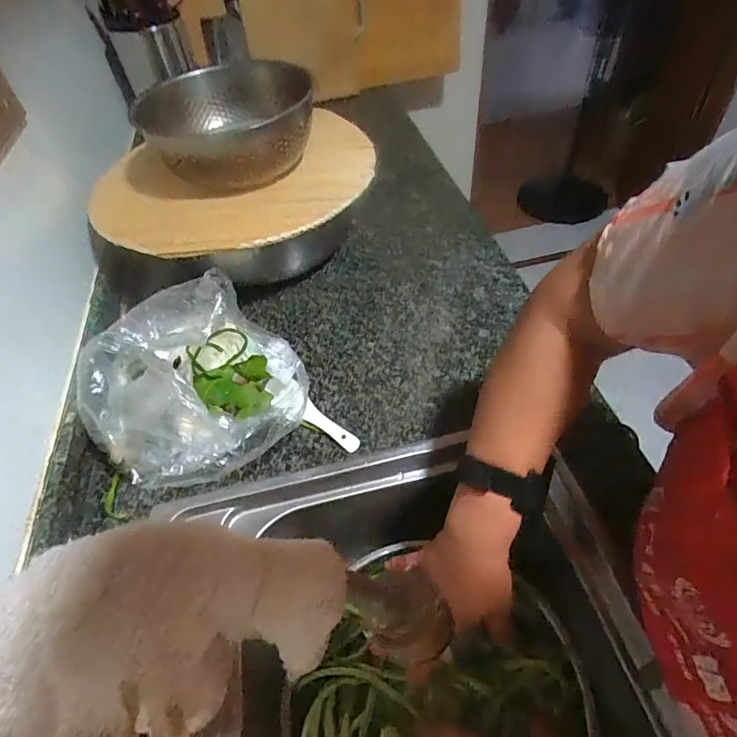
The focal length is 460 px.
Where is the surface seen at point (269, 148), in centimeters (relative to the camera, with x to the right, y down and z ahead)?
(-12.3, -27.4, 57.7)

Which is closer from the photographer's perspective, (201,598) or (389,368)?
(201,598)

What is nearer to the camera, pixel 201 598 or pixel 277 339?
pixel 201 598

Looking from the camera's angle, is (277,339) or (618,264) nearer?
(618,264)

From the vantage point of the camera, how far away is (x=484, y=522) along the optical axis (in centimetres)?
37.8

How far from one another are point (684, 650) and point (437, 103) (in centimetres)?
125.5

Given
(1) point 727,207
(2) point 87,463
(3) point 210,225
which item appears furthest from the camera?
(3) point 210,225

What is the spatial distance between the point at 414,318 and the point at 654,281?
0.375 meters

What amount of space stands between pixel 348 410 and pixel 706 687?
1.237 ft

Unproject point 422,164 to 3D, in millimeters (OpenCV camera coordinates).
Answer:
(112, -417, 948)

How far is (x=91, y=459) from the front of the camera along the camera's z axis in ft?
1.660

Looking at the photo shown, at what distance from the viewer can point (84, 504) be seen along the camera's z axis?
0.475 metres

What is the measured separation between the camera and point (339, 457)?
502 mm

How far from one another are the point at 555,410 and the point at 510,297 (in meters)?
0.307

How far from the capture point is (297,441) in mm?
524

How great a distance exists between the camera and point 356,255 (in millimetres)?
718

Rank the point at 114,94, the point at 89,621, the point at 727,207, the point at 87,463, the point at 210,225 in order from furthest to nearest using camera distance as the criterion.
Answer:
the point at 114,94 → the point at 210,225 → the point at 87,463 → the point at 727,207 → the point at 89,621

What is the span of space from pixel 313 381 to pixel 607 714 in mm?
450

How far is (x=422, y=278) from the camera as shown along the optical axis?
0.680 meters

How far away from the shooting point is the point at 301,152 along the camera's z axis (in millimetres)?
627

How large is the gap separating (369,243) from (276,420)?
0.382 metres

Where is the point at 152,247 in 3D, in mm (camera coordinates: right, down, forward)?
(-255, -144, 548)

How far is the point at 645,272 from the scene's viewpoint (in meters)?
0.275
